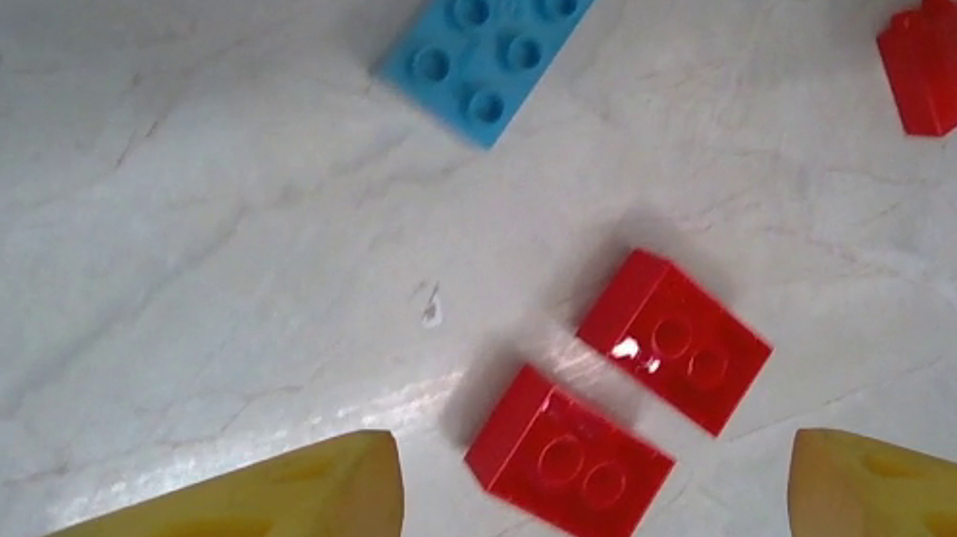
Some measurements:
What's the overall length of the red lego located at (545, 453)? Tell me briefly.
My estimate is 51 mm.
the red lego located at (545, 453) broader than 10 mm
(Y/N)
Y
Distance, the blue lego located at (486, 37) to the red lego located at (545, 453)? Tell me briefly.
The distance is about 107 mm.
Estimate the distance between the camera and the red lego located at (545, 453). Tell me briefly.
Roughly 197 mm.
